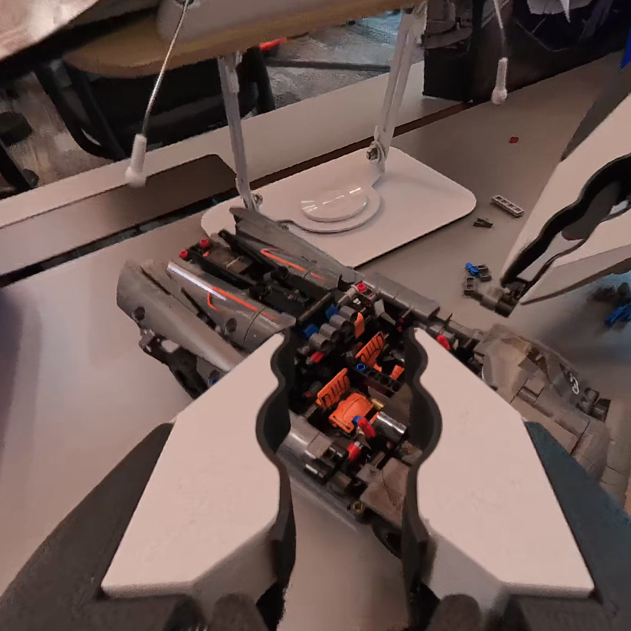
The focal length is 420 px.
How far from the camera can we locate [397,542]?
0.574ft

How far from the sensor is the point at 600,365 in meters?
0.250

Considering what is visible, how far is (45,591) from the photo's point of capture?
0.059 metres

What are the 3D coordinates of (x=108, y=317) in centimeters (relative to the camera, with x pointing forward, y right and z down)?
(35.7, -16.3, 0.7)

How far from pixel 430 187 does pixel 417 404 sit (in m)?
0.362

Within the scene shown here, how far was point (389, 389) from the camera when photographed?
21.5 centimetres

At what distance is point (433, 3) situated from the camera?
523 millimetres

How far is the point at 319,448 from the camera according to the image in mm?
187

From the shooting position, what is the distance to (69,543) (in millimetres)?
66

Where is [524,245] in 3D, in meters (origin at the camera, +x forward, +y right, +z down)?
(0.221, 0.110, -0.034)

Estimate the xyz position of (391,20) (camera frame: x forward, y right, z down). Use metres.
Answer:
(3.570, 0.611, -2.175)

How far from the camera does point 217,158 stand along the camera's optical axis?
0.542m

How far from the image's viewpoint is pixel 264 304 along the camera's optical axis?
23.3 cm
